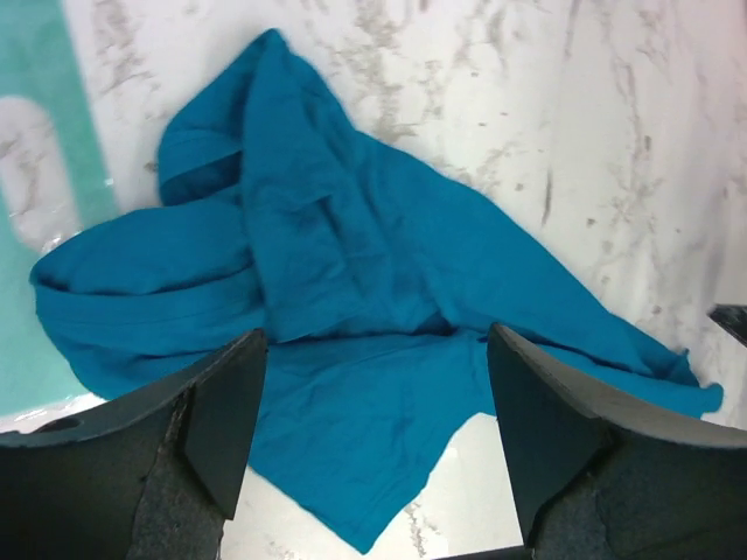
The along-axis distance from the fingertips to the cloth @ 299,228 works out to 12.6 centimeters.
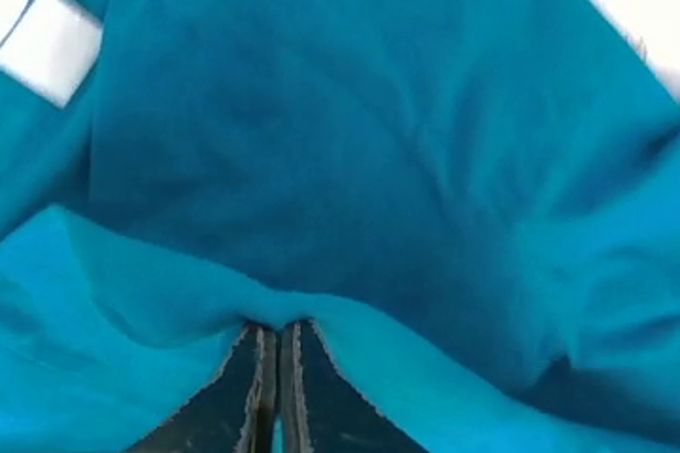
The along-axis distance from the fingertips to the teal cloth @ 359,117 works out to 10.3 centimeters.
